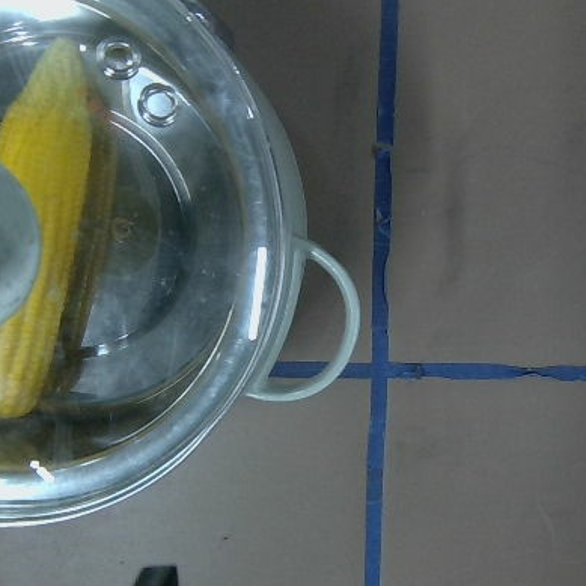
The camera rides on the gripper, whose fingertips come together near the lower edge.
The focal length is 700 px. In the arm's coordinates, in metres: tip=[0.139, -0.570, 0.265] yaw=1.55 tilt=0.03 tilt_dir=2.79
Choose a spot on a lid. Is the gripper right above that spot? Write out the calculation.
Lid: at (70, 247)
Where the gripper would land: (353, 383)
Gap right in the picture ≈ -0.137 m
Gap up in the picture ≈ 0.083 m
Picture right, in the arm's axes = (cos(yaw), sin(yaw)) = (cos(1.55), sin(1.55)) = (0.021, 1.000)
Picture up, in the arm's axes = (-sin(yaw), cos(yaw)) = (-1.000, 0.021)
Move = gap right × picture right + gap up × picture up = -0.137 × (0.021, 1.000) + 0.083 × (-1.000, 0.021) = (-0.086, -0.135) m
Target = tip + move = (0.139, -0.570) + (-0.086, -0.135) = (0.053, -0.705) m
Distance to move = √((-0.086)² + (-0.135)²) = 0.160 m
Lined up (within 0.02 m)? 0.160 ≥ 0.02, so no
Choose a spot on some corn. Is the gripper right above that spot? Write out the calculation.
Corn: at (42, 143)
Where the gripper would land: (353, 383)
Gap right in the picture ≈ -0.143 m
Gap up in the picture ≈ 0.130 m
Picture right, in the arm's axes = (cos(yaw), sin(yaw)) = (cos(1.55), sin(1.55)) = (0.021, 1.000)
Picture up, in the arm's axes = (-sin(yaw), cos(yaw)) = (-1.000, 0.021)
Move = gap right × picture right + gap up × picture up = -0.143 × (0.021, 1.000) + 0.130 × (-1.000, 0.021) = (-0.133, -0.140) m
Target = tip + move = (0.139, -0.570) + (-0.133, -0.140) = (0.006, -0.710) m
Distance to move = √((-0.133)² + (-0.140)²) = 0.193 m
Lined up (within 0.02 m)? 0.193 ≥ 0.02, so no
